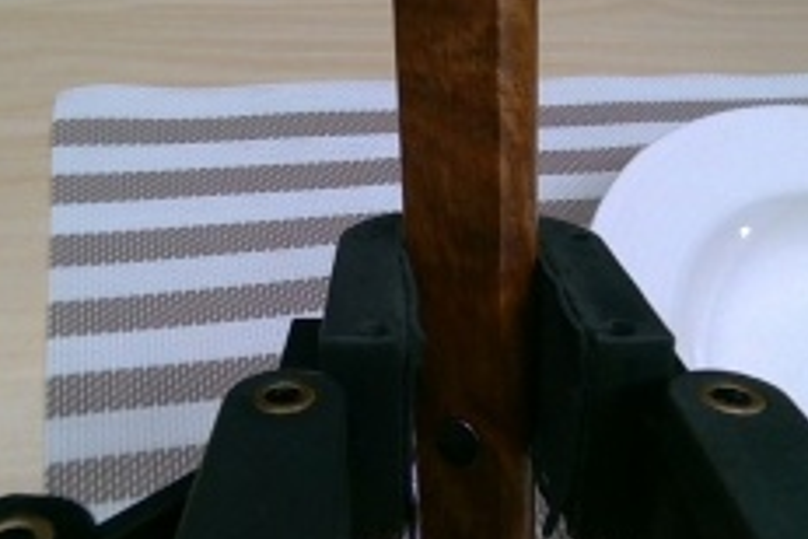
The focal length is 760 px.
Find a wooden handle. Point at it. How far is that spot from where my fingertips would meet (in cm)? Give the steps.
Where the fingertips would meet: at (466, 295), depth ≈ 11.4 cm
Wooden handle: at (466, 414), depth ≈ 9.1 cm
Forward = object depth - fingertip depth = 9.1 - 11.4 = -2.3 cm
Right of the fingertips ≈ -0.2 cm
Down from the fingertips ≈ 1.3 cm
Total distance = sqrt(forward^2 + right^2 + down^2) = sqrt((-2.3)^2 + (-0.2)^2 + 1.3^2) = 2.6 cm
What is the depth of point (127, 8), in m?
0.280
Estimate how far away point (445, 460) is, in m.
0.093
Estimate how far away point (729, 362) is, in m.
0.213
